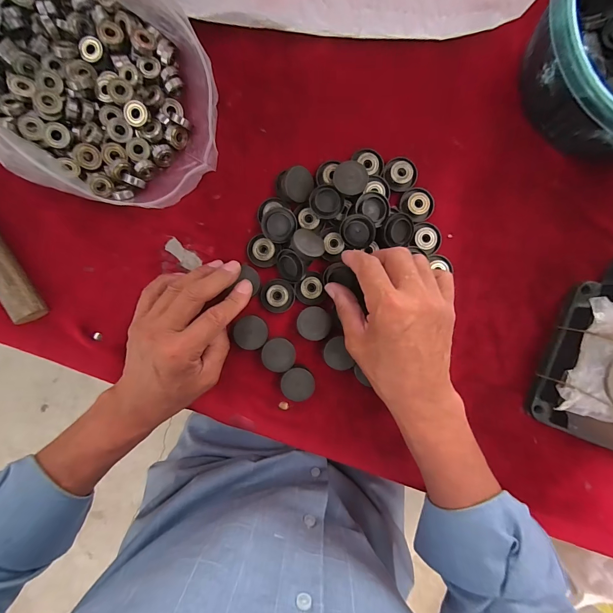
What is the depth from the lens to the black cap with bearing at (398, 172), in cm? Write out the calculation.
Edges: (400, 157), (400, 192)
Physical size across the line of sight ≈ 3.4 cm
Size in the image = 192 - 157 = 35 px
Focal length ≈ 330 px
Distance from the camera = focal length × physical size / size in the image = 330 × 3.4 / 35 = 32.1 cm
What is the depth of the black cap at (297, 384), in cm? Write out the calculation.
Edges: (297, 366), (297, 402)
Physical size across the line of sight ≈ 3.5 cm
Size in the image = 402 - 366 = 36 px
Distance from the camera = focal length × physical size / size in the image = 330 × 3.5 / 36 = 32.1 cm
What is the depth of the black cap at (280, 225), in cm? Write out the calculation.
Edges: (278, 207), (278, 244)
Physical size across the line of sight ≈ 3.6 cm
Size in the image = 244 - 207 = 37 px
Distance from the camera = focal length × physical size / size in the image = 330 × 3.6 / 37 = 32.1 cm
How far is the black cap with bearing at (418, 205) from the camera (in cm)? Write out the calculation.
Edges: (399, 205), (434, 205)
Physical size across the line of sight ≈ 3.4 cm
Size in the image = 434 - 399 = 35 px
Distance from the camera = focal length × physical size / size in the image = 330 × 3.4 / 35 = 32.1 cm
